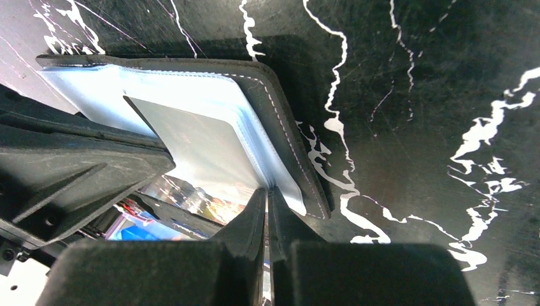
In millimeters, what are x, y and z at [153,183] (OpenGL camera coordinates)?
(-124, -29, -293)

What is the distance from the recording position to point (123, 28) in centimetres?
10.5

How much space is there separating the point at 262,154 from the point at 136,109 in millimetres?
68

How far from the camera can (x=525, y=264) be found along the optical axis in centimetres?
10.9

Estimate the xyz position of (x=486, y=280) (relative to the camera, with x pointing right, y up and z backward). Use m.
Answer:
(0.105, -0.060, -0.133)

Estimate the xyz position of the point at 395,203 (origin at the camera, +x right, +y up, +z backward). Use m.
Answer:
(0.053, -0.020, -0.115)

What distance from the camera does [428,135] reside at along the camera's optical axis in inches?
3.15

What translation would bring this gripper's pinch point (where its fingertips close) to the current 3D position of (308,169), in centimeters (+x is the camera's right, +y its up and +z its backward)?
(1.8, 1.4, 3.4)

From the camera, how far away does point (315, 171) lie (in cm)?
12.5

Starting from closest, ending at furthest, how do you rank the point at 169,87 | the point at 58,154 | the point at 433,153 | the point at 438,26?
1. the point at 438,26
2. the point at 433,153
3. the point at 169,87
4. the point at 58,154

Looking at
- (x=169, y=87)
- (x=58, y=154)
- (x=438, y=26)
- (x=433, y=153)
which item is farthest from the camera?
(x=58, y=154)

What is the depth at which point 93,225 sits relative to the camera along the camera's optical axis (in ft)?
1.454

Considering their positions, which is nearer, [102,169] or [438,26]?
[438,26]

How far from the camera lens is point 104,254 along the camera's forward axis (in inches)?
1.27

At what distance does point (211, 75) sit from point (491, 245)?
12.6 centimetres

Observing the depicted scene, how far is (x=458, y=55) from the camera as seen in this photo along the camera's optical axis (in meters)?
0.060

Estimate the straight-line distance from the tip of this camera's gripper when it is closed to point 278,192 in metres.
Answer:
0.021

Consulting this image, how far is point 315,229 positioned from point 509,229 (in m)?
0.104

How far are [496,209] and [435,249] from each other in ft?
0.267

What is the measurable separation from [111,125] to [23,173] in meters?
0.051

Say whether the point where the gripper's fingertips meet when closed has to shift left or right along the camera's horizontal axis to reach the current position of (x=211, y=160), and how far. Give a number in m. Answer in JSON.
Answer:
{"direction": "left", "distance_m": 0.028}

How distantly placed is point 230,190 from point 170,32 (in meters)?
0.096

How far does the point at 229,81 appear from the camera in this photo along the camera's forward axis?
0.284 ft

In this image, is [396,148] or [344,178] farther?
[344,178]

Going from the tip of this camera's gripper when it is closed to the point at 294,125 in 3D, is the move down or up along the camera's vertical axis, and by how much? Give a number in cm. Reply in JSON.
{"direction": "up", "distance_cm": 3.0}

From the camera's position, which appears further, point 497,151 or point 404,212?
point 404,212

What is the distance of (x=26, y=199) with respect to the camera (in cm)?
14.1
